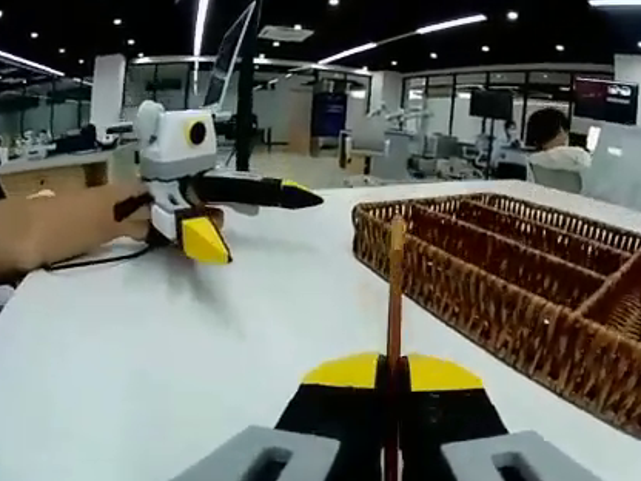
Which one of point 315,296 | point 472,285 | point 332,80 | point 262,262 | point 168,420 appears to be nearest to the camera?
point 168,420

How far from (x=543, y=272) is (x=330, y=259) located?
211mm

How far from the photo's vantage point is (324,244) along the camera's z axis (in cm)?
38.6

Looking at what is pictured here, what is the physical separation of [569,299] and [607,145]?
88.4cm

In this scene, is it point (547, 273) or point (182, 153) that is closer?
point (547, 273)

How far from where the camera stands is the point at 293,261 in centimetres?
34.2

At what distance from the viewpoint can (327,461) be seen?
62 mm

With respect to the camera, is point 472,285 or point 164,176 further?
point 164,176

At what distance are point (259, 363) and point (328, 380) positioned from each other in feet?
0.384

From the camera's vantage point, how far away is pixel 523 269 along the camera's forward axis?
0.798ft

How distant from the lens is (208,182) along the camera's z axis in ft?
1.049

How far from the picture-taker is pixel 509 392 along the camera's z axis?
154 mm

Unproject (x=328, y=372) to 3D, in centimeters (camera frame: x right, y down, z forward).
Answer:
(0.1, 4.4, 10.2)

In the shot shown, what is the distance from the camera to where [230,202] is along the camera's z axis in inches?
13.31

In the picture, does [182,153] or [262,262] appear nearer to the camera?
[182,153]

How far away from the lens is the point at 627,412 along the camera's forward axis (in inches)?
3.73

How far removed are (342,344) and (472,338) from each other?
0.090 m

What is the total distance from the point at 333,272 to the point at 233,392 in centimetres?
17.1

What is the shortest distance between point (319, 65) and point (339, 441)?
5.651 metres

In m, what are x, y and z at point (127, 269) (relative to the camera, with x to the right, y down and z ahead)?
(-0.209, 0.035, 0.303)

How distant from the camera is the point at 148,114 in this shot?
0.887 feet

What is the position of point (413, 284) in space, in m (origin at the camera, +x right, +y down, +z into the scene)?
(0.076, 0.037, 0.261)

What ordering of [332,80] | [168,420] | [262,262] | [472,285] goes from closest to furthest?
1. [168,420]
2. [472,285]
3. [262,262]
4. [332,80]
